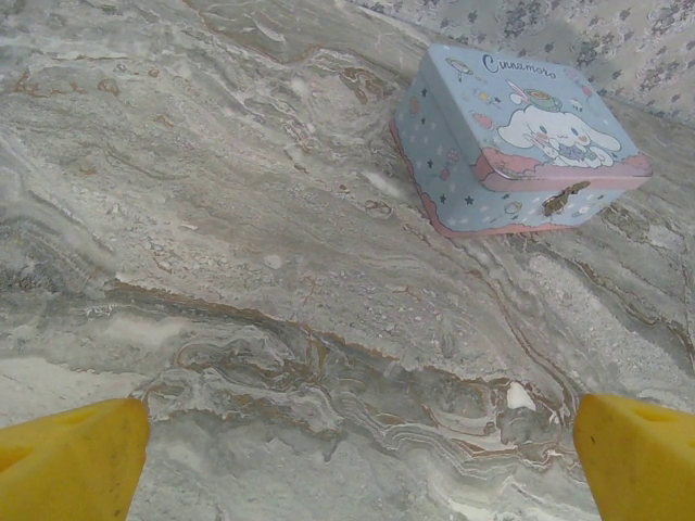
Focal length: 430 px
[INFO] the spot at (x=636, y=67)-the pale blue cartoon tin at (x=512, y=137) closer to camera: the pale blue cartoon tin at (x=512, y=137)
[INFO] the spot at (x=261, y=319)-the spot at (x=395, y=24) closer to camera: the spot at (x=261, y=319)
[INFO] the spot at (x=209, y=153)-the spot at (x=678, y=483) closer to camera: the spot at (x=678, y=483)
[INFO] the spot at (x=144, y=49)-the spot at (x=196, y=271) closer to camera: the spot at (x=196, y=271)
